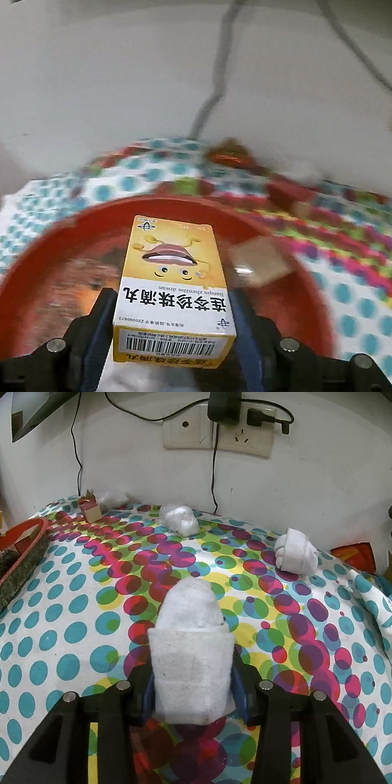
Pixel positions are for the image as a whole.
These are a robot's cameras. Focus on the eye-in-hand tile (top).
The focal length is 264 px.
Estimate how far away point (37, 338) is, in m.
0.230
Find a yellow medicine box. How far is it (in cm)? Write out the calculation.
Position in the image: (174, 288)
Edge pixels: (119, 288), (228, 297)
Size in pixels = sqrt((228 - 119)^2 + (297 - 288)^2) = 109 px
Real size ≈ 4.8 cm
Depth = focal length * real size / size in pixels = 264 * 4.8 / 109 = 11.6 cm
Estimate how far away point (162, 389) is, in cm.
16.0
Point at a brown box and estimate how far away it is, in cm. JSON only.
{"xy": [260, 264], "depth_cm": 22.1}
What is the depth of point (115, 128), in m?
0.453
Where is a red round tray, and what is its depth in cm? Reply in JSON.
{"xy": [21, 262], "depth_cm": 25.2}
